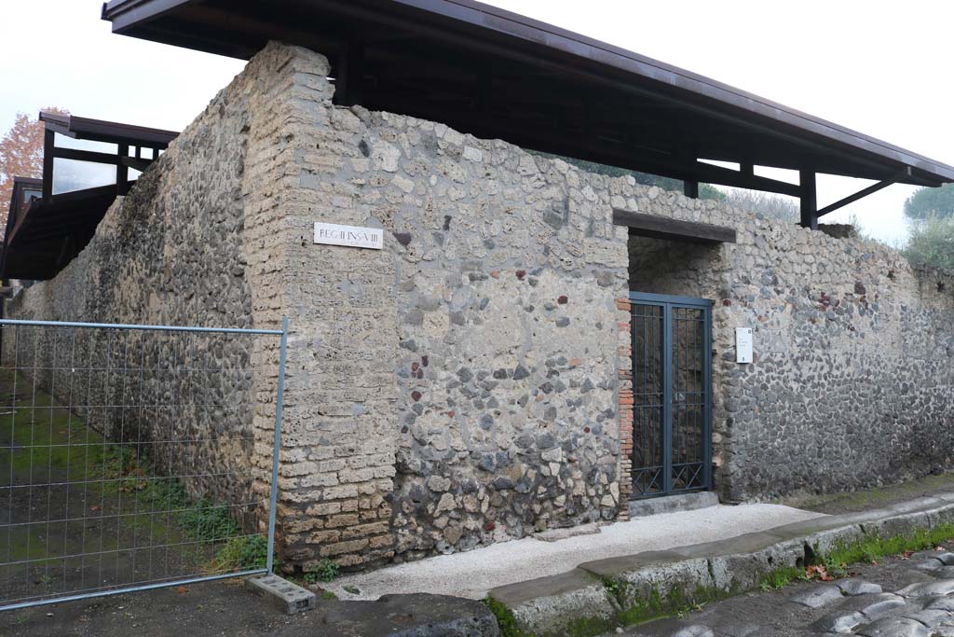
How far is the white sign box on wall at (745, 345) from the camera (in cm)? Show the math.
Edge pixels: (744, 327), (744, 363)
Physical size ~ 37.0 cm
Size in pixels = 363 - 327 = 36 px
Focal length ~ 760 px
Distance = focal length * physical size / size in pixels = 760 * 37.0 / 36 = 781.1 cm
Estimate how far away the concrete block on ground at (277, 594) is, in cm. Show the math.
Edge pixels: (248, 578), (312, 608)
Physical size ~ 39.8 cm
Size in pixels = sqrt((312 - 248)**2 + (608 - 578)**2) = 71 px
Distance = focal length * physical size / size in pixels = 760 * 39.8 / 71 = 426.0 cm
